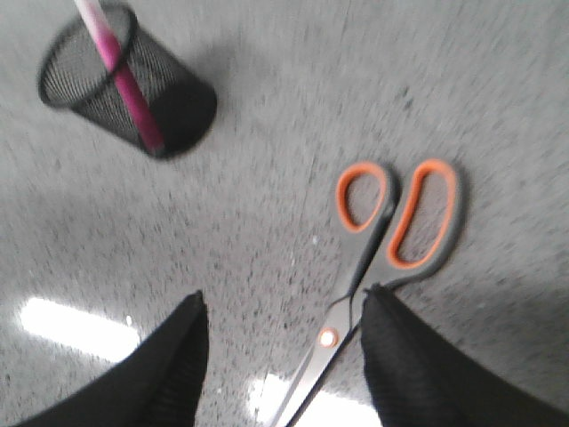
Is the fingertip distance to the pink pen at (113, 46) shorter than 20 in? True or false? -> True.
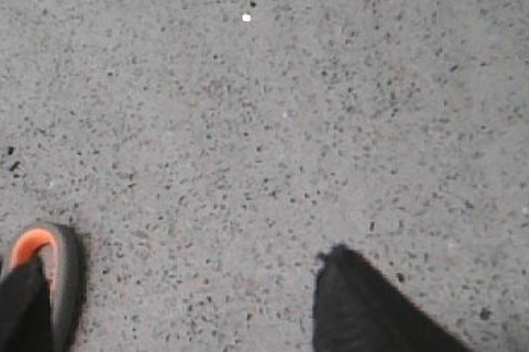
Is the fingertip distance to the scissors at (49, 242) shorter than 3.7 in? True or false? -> False.
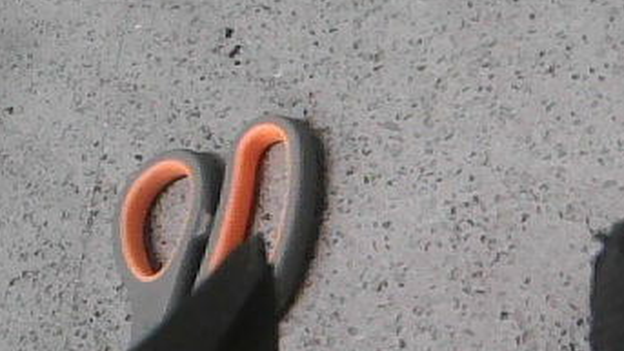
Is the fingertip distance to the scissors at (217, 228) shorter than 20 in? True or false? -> True.
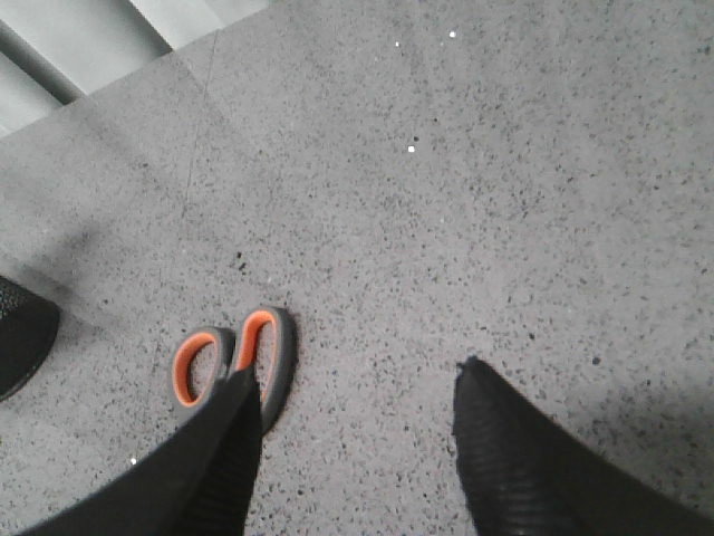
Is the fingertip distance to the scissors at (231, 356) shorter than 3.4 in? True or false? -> False.
